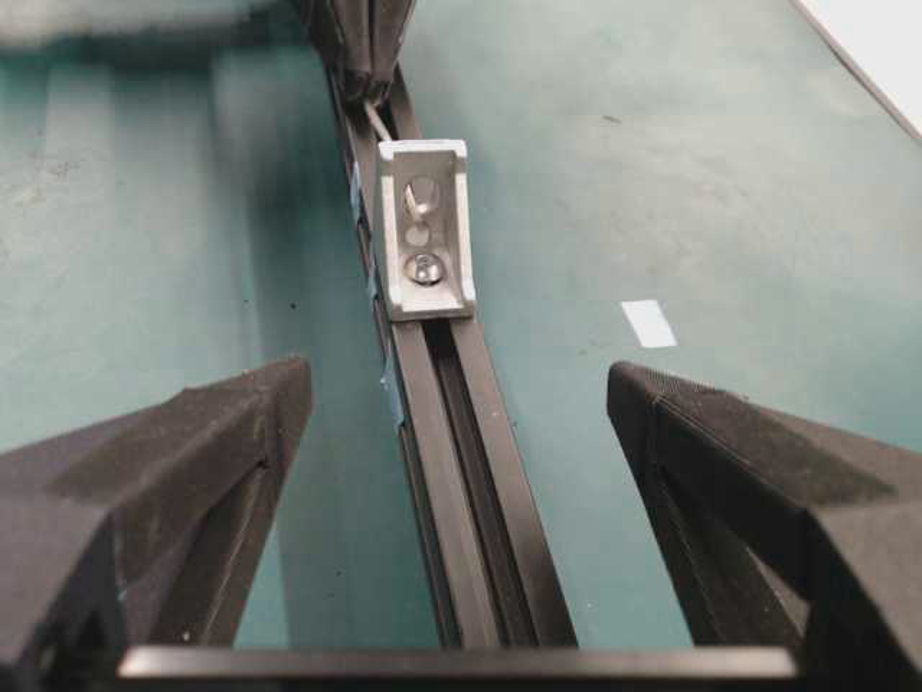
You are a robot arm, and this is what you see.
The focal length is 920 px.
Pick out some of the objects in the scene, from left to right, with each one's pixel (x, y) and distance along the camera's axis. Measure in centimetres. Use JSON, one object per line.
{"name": "blue tape", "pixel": [388, 379], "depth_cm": 20.2}
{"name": "silver metal bracket", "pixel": [422, 248], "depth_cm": 20.6}
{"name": "metal screw", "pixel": [424, 268], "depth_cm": 20.3}
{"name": "black aluminum rail", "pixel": [494, 581], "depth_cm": 15.7}
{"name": "white paper piece", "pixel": [647, 319], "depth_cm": 25.4}

